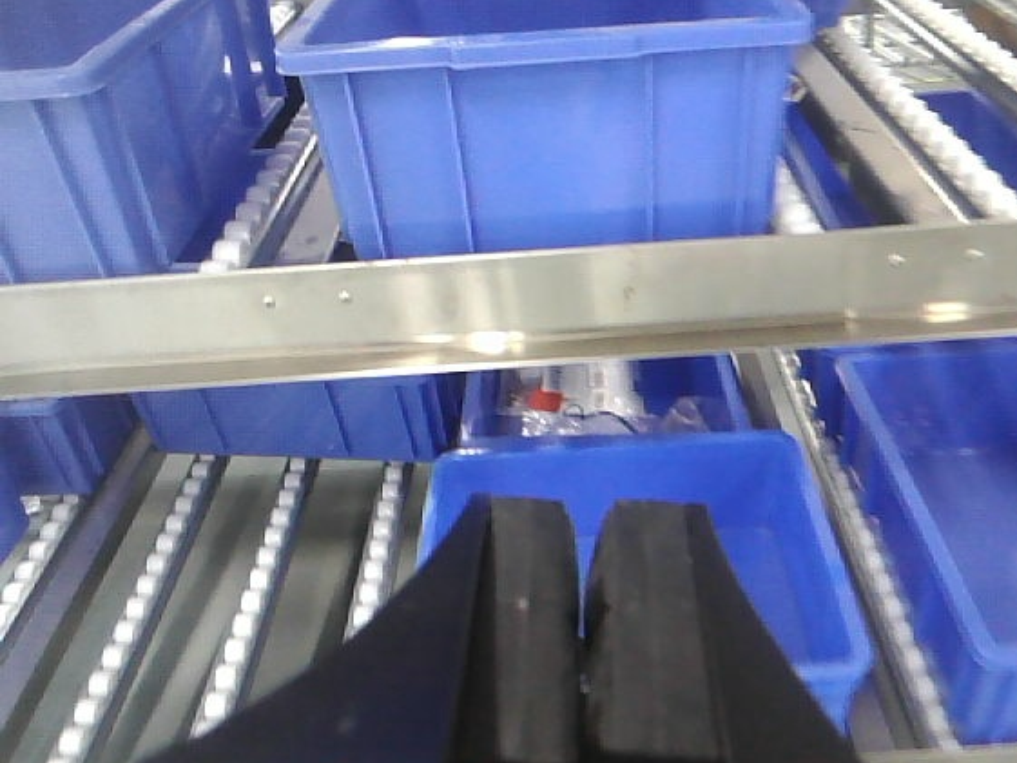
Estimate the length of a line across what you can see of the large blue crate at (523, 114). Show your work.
Physical size ≈ 31.7 cm
Endpoints: (314, 114), (782, 114)
Size in the image = 782 - 314 = 468 px
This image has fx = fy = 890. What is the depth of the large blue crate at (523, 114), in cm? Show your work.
Depth = focal length × physical size / size in the image = 890 × 31.7 / 468 = 60.3 cm
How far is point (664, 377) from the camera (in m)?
1.394
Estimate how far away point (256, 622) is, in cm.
106.5
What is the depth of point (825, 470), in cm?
117.7
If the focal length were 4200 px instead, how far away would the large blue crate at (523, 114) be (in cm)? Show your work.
Depth = focal length × physical size / size in the image = 4200 × 31.7 / 468 = 284.5 cm
